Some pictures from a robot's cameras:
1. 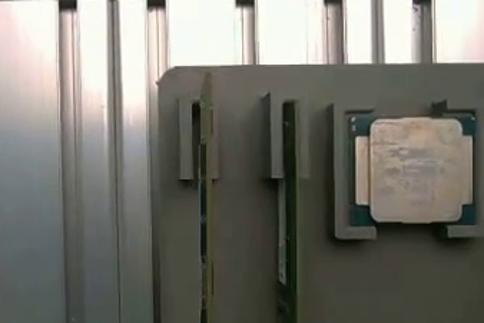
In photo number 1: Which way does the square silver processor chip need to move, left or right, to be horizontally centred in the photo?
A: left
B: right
A: left
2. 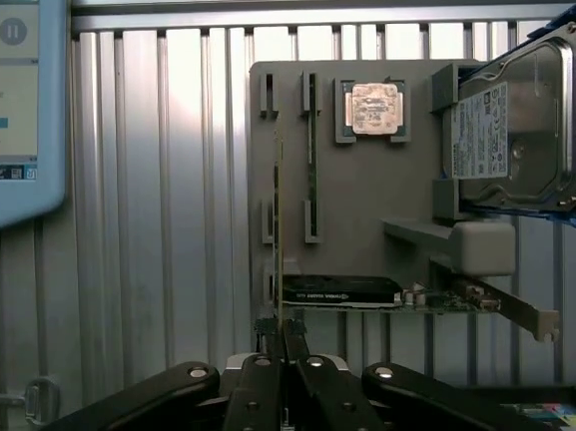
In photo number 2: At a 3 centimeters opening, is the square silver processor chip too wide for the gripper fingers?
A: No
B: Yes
B: Yes
